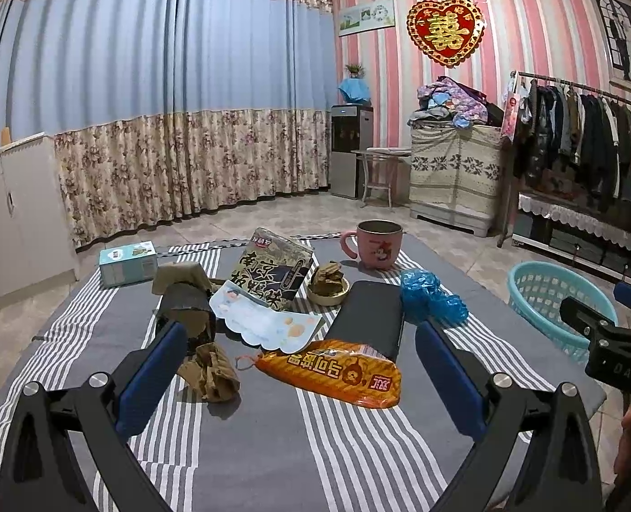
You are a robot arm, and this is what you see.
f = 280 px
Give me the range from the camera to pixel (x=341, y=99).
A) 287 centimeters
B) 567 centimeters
A)
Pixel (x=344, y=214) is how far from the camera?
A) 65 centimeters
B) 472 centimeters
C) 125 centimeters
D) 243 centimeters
D)
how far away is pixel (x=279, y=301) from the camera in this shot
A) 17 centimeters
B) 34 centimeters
B)
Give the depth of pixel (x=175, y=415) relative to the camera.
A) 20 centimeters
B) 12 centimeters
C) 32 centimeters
A)
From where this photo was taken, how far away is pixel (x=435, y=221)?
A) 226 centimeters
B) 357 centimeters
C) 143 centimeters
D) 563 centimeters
A)
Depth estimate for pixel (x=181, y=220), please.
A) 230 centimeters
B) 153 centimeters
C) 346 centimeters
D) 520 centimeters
A)
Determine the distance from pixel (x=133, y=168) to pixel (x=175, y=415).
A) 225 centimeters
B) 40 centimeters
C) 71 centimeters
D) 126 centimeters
A)
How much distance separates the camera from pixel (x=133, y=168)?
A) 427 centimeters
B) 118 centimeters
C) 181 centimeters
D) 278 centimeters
C)
